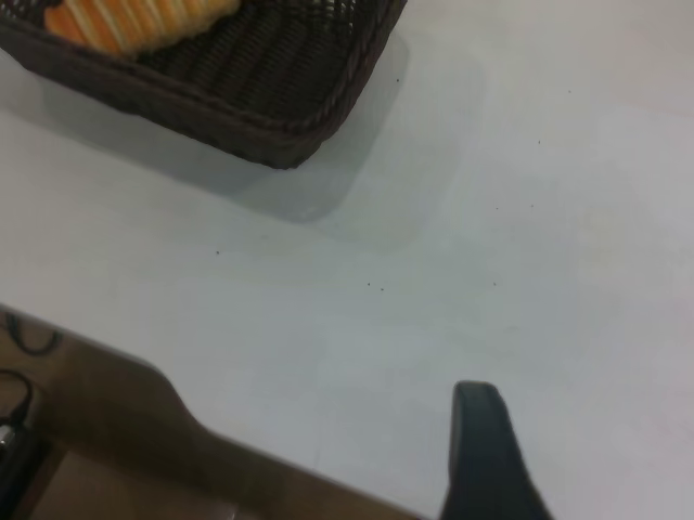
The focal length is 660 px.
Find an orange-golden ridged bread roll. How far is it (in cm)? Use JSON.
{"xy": [121, 27], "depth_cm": 47.2}
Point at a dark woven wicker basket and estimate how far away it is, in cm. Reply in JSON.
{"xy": [264, 86], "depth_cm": 50.5}
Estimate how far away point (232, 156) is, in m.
0.49
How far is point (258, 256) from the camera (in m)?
0.46
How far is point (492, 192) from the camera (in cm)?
48.9
